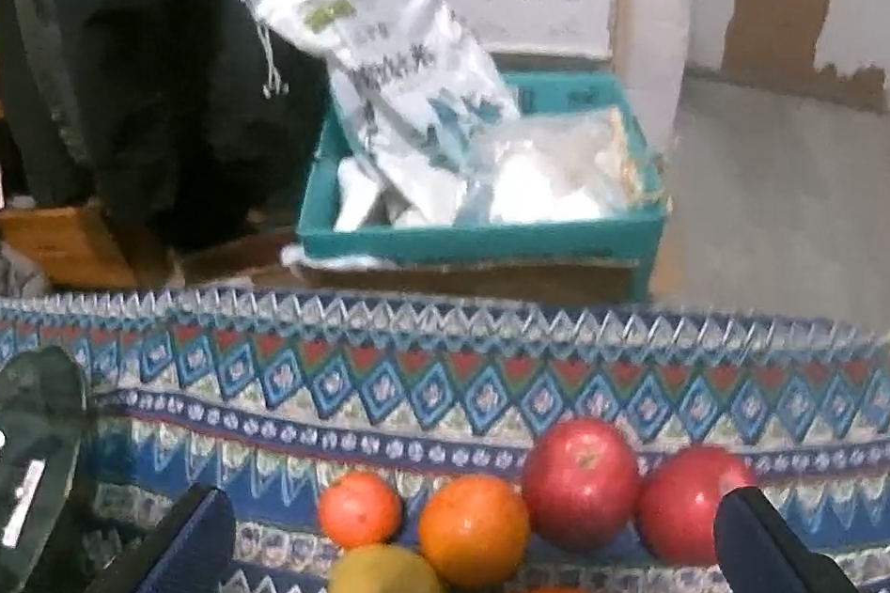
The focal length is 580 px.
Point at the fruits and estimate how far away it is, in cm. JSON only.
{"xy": [474, 569], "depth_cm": 27.9}
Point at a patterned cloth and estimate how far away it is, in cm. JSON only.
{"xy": [408, 371], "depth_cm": 39.6}
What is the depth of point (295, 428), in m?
0.377
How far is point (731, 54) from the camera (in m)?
1.388
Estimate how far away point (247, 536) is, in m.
0.327
